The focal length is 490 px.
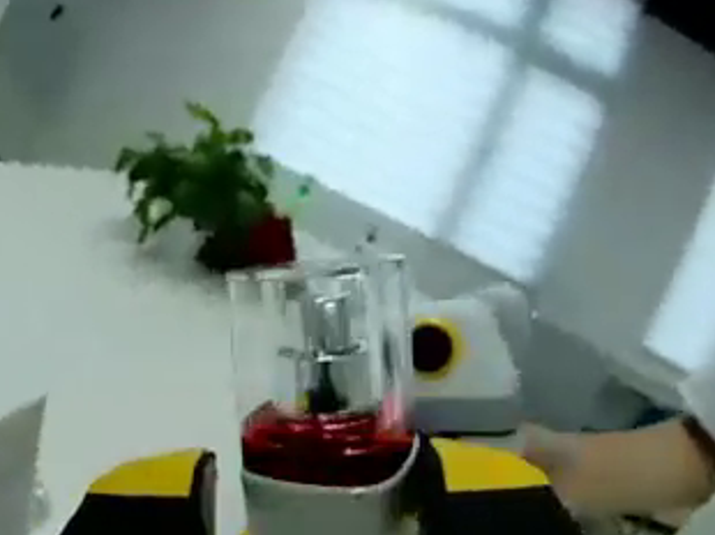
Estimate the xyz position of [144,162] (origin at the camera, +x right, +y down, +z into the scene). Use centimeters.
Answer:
(-49.1, -23.8, 104.0)

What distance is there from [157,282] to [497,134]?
6.476ft

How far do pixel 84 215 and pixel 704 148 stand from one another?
2.916 m

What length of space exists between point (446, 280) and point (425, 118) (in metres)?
0.839

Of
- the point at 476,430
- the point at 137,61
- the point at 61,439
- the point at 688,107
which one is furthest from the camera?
the point at 137,61

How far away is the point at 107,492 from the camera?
0.083m

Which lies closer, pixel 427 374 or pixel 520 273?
pixel 427 374

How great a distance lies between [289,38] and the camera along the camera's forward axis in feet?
8.136

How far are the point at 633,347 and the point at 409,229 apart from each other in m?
1.434

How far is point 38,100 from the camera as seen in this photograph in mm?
2746

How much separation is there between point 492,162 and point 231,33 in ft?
5.327

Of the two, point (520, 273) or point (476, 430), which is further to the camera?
point (520, 273)

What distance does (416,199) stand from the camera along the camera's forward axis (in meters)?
2.501

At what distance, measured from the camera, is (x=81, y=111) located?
270.5cm

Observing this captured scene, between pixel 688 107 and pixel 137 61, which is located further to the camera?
pixel 137 61

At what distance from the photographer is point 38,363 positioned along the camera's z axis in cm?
51.9

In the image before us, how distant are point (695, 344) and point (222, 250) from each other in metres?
2.622

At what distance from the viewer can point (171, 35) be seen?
2563mm

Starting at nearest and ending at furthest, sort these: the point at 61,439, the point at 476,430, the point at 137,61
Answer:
the point at 476,430 → the point at 61,439 → the point at 137,61

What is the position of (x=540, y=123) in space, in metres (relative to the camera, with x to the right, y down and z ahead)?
(0.965, -0.726, 2.353)

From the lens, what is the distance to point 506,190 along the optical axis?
2.425 m

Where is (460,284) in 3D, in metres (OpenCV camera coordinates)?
(0.533, 0.094, 2.518)

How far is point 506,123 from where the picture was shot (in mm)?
2382
